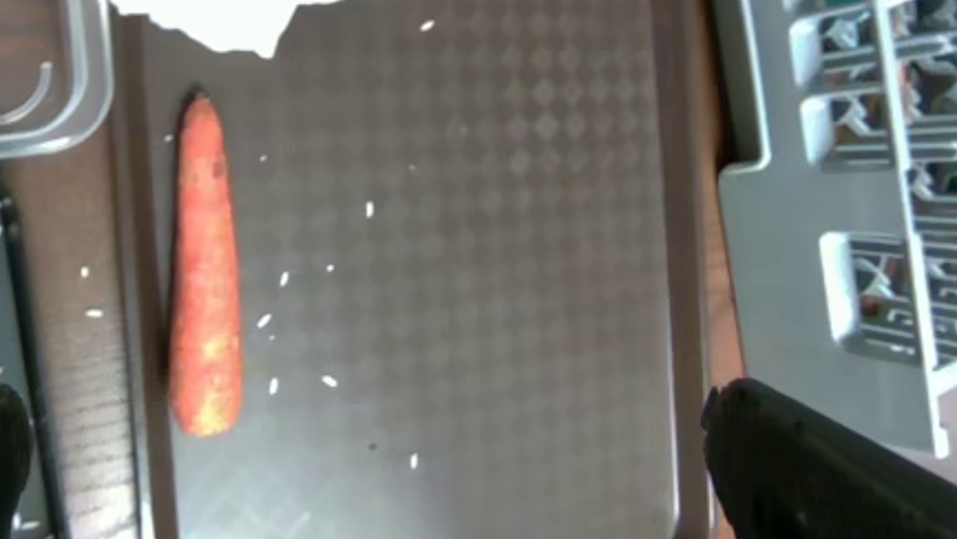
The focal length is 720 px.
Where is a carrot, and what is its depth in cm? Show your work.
Position in the image: (204, 345)
Endpoints: (206, 96), (206, 436)
Span in pixels = 436 - 96 = 340 px
True span: about 13.7 cm
Depth = focal length * true span / span in pixels = 720 * 13.7 / 340 = 29.0 cm
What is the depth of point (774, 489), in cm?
8.1
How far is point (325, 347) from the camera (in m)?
0.33
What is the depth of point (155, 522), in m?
0.30
